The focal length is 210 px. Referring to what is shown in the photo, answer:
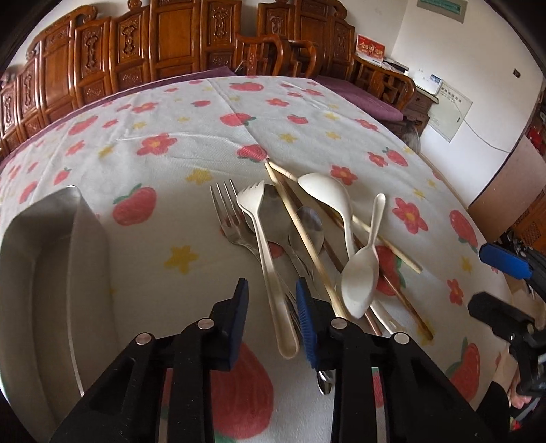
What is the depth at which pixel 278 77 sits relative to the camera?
479 millimetres

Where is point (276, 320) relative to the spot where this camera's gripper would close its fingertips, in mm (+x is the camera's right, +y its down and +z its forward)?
(3, 25, 3)

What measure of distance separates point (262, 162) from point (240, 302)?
173 millimetres

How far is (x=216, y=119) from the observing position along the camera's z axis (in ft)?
0.91

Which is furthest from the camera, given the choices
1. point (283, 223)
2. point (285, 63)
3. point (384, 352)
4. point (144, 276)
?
point (285, 63)

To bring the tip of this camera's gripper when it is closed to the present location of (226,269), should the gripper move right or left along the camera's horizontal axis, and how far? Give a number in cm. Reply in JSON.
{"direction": "left", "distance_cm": 3.4}

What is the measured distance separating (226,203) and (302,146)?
0.460 feet

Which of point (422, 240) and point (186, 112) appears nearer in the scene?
point (422, 240)

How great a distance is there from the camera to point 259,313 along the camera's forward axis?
13.6 cm

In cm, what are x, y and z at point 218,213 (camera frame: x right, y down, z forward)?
(-4.7, -1.6, 17.8)

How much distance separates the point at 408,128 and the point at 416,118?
4.65 inches

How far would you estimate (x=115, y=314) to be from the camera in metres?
0.11

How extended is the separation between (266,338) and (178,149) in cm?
22.8

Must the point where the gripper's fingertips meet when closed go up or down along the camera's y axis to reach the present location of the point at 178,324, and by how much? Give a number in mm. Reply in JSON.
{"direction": "down", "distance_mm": 28}

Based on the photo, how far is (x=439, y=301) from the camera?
156 mm

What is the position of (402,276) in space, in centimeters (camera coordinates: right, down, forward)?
(12.3, 4.2, 16.8)

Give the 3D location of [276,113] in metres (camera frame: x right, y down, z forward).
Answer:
(0.006, -0.199, 0.314)

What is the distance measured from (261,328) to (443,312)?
18.4 cm

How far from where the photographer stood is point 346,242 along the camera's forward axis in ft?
0.57

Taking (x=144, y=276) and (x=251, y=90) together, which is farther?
(x=251, y=90)

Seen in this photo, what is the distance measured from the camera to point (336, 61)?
1.01 m

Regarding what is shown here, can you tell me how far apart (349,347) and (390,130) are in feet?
3.90

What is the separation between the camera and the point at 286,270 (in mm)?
157

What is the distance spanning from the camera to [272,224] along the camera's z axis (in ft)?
0.58

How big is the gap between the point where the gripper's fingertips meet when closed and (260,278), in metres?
0.02

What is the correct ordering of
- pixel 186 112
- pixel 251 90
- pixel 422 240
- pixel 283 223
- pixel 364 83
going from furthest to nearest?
pixel 364 83 > pixel 251 90 > pixel 186 112 > pixel 422 240 > pixel 283 223

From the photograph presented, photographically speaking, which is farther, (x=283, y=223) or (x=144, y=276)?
(x=283, y=223)
